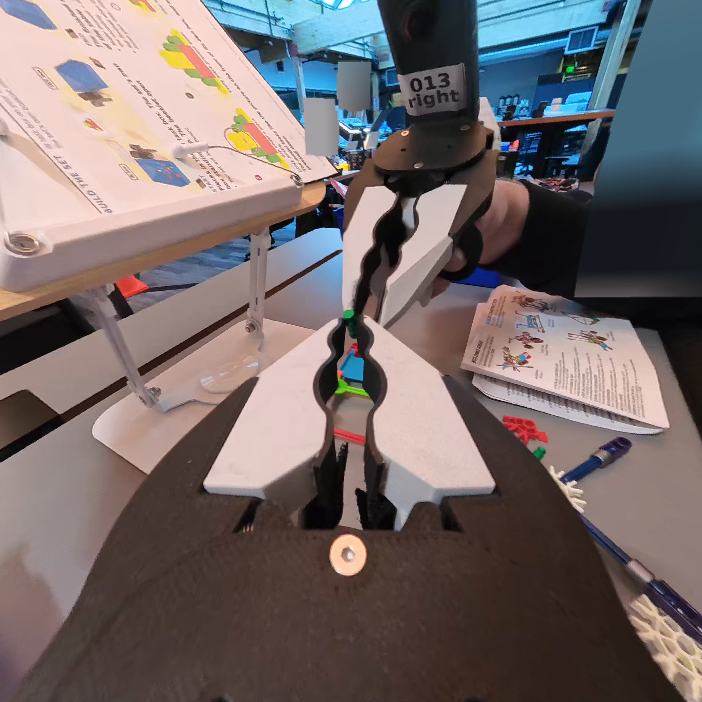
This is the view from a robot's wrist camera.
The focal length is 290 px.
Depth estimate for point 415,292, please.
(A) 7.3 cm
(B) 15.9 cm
B
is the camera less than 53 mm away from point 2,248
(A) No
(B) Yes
A
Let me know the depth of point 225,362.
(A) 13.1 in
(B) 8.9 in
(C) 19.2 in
A
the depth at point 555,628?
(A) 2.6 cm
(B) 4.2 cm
B
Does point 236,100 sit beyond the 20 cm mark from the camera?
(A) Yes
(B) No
A
